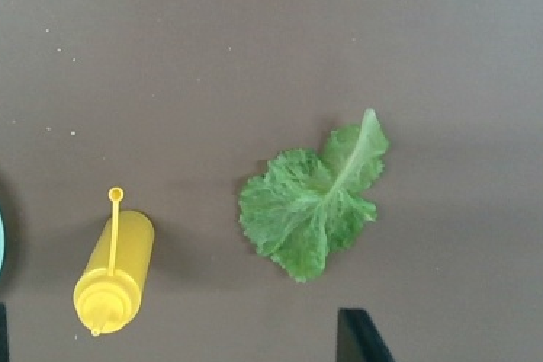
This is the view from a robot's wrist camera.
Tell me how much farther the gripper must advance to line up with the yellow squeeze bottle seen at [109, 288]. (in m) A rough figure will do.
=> 0.21
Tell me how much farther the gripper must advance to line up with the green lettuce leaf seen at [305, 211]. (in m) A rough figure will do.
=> 0.35
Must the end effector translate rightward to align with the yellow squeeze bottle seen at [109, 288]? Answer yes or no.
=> no
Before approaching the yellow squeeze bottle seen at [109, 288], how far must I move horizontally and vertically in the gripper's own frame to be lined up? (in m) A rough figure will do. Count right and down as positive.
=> [-0.06, 0.08]
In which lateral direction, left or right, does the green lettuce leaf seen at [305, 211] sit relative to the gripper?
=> right
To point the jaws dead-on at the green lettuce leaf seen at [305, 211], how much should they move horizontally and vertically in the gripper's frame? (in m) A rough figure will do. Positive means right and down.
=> [0.10, 0.07]
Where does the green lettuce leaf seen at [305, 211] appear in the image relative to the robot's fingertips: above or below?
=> above
